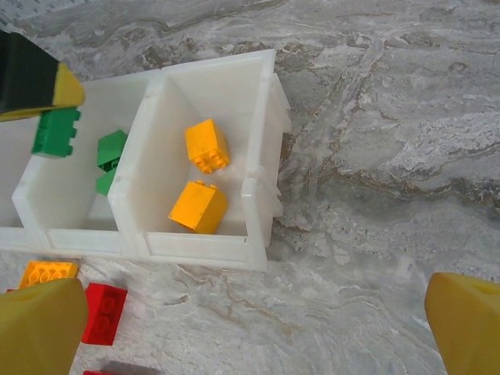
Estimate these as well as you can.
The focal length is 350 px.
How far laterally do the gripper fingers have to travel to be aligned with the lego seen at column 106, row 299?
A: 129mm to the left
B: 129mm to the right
A
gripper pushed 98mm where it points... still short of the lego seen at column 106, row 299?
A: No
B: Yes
B
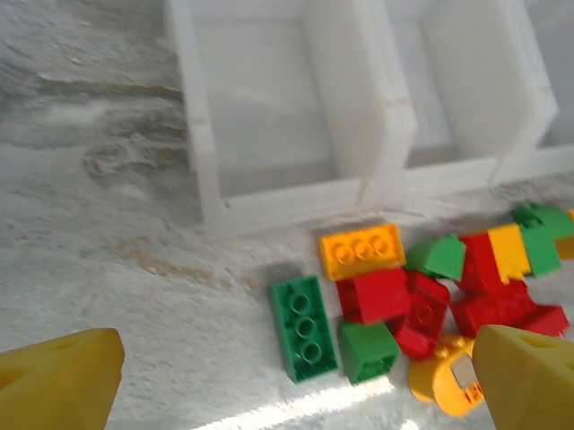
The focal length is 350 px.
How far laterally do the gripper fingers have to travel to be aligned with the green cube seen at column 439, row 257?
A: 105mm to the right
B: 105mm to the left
A
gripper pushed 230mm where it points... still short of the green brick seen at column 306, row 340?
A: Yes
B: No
B
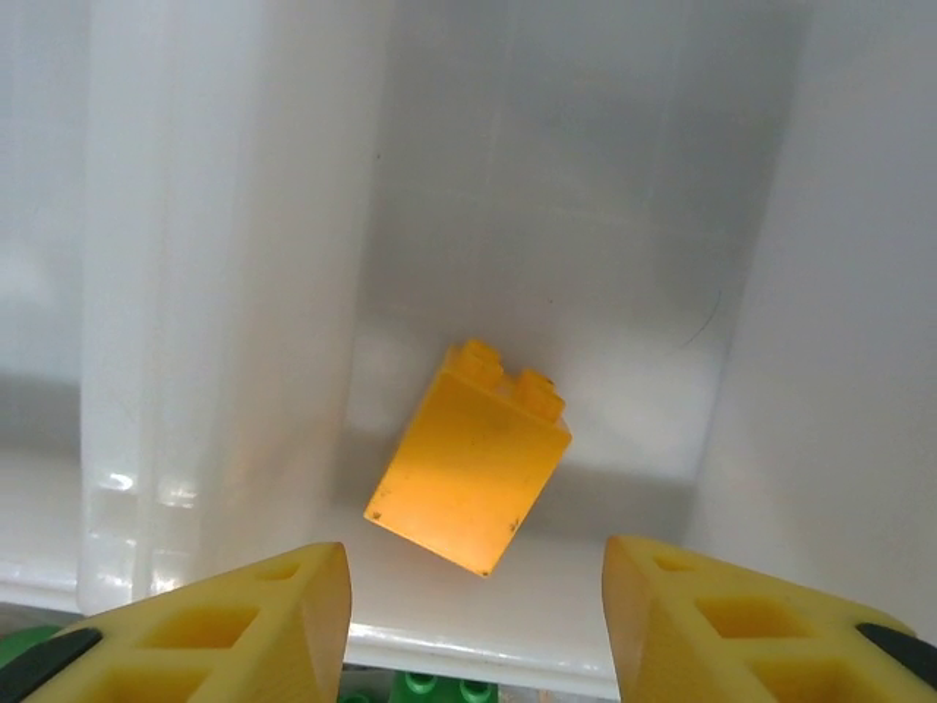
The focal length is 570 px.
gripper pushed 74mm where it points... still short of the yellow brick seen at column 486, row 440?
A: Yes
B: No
B
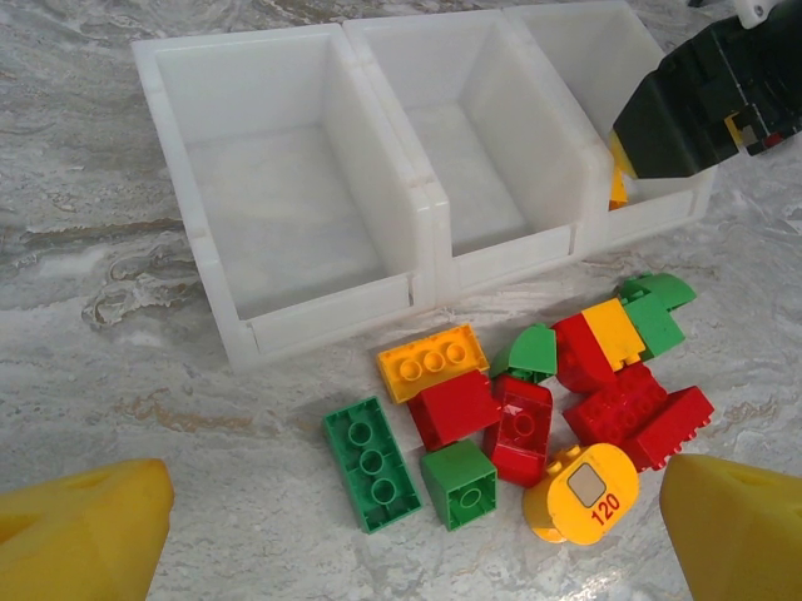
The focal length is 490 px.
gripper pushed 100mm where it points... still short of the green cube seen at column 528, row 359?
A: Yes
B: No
A
